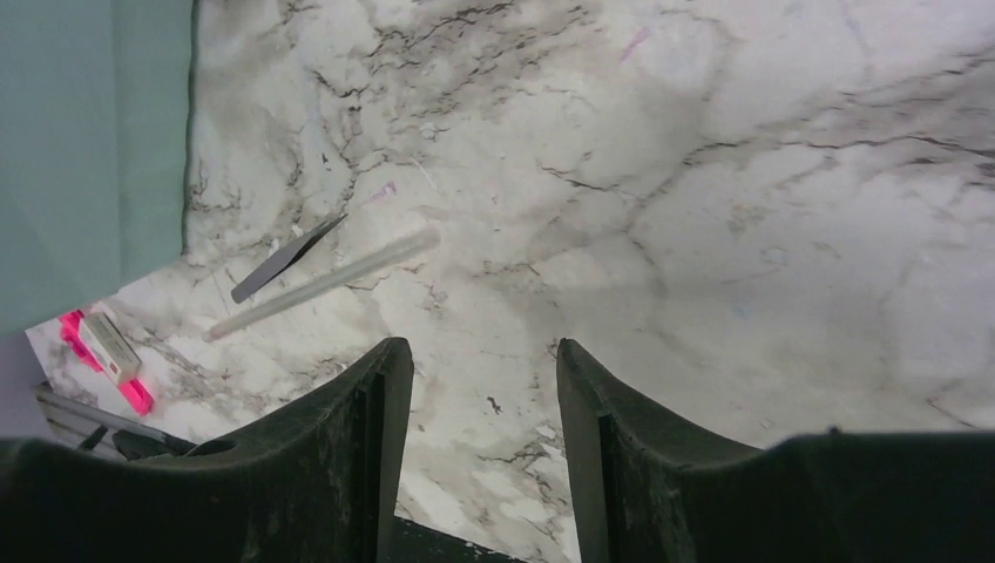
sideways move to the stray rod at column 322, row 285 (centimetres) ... left 8.6
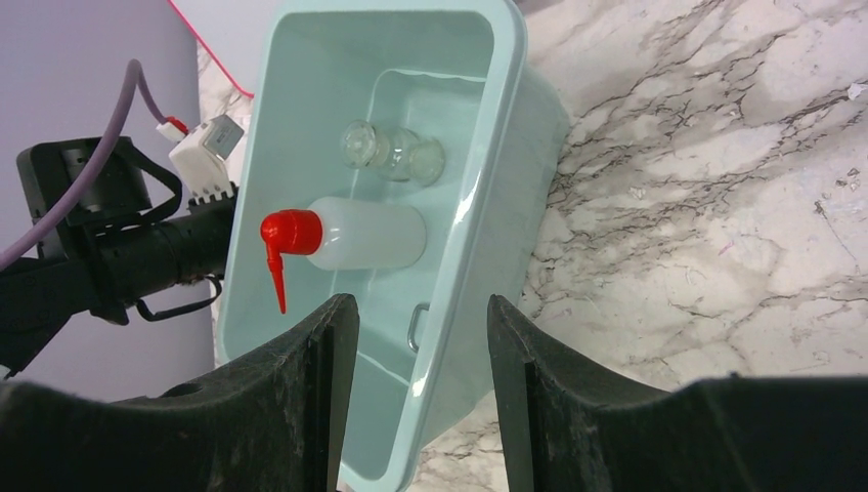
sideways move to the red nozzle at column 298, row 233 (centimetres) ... left 9.3
